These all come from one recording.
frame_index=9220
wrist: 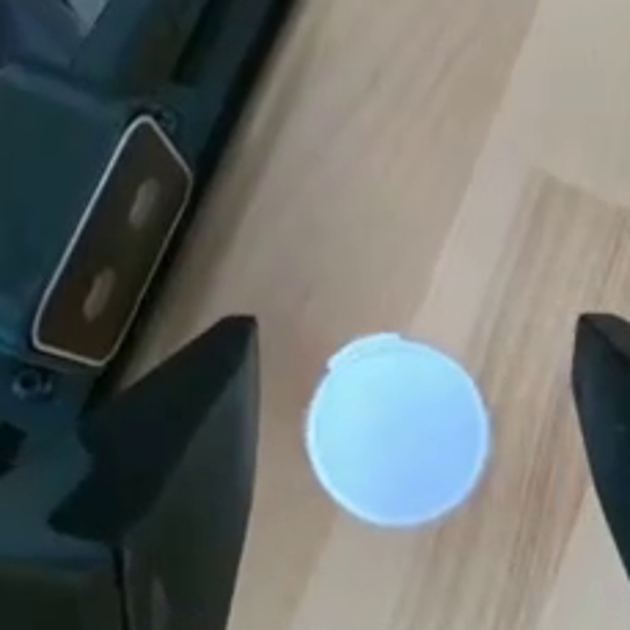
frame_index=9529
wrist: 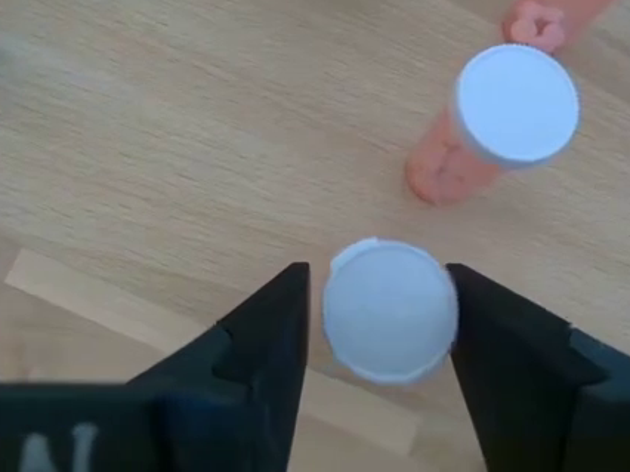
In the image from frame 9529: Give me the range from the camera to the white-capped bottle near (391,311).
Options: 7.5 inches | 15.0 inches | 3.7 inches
3.7 inches
